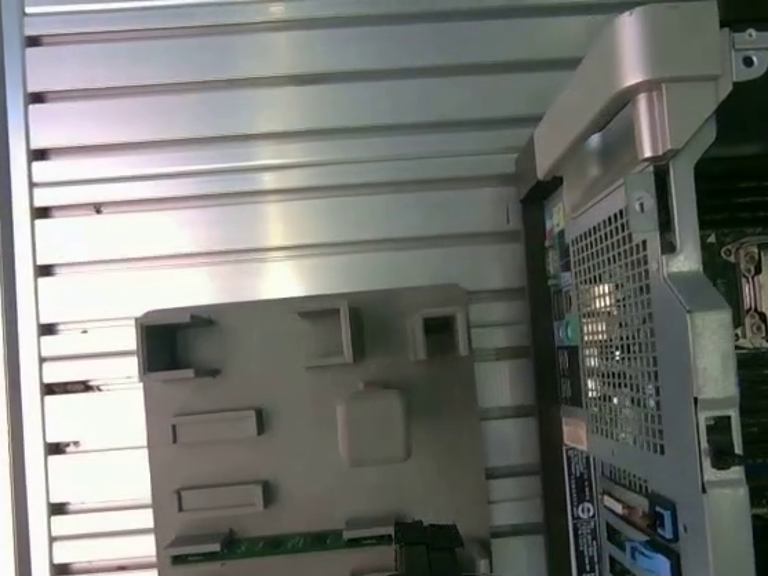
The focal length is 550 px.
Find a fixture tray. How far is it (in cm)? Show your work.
Location: (268, 455)
Opposite edges: (150, 472), (481, 436)
Span in pixels = √((481 - 150)² + (472 - 436)²) = 333 px
Real span ≈ 21.6 cm
Depth = focal length · real span / span in pixels = 550 · 21.6 / 333 = 35.7 cm
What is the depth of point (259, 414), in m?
0.350
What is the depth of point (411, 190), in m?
0.370
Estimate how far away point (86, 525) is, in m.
0.357
